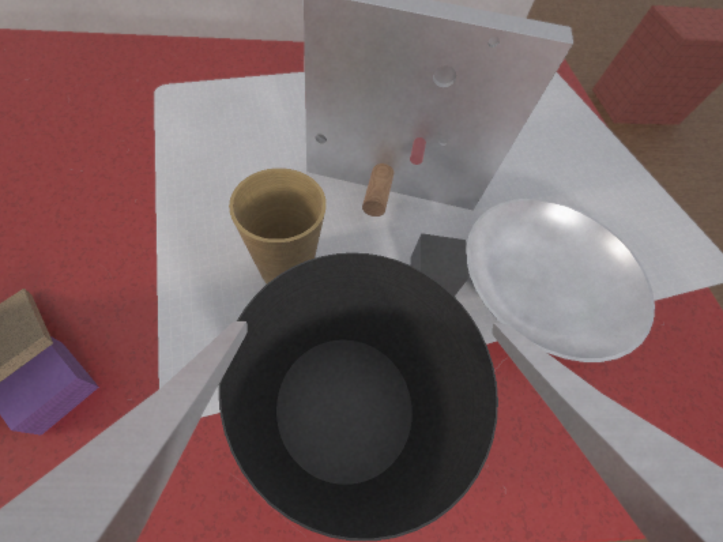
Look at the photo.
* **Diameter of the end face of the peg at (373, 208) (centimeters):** 2.5
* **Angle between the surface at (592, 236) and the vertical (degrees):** 40
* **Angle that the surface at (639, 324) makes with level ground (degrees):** 56
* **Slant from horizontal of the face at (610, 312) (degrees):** 34
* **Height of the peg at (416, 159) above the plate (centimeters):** 2.5
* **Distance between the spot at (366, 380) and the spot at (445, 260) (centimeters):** 12.9
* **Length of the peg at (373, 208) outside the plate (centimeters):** 5.5
